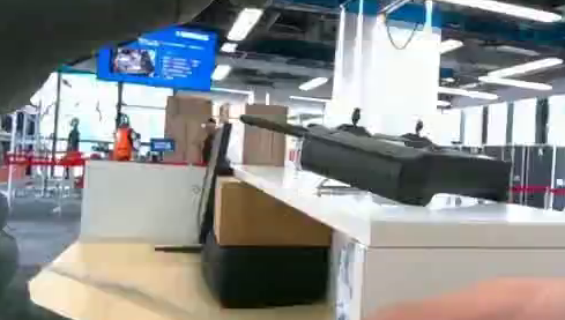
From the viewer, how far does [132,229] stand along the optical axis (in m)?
1.48

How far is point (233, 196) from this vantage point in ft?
2.99

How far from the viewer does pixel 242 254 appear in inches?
36.01

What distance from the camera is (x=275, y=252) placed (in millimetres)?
923

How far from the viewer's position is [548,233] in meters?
0.28

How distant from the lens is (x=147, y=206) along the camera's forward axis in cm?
149.1

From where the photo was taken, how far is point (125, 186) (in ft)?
4.88
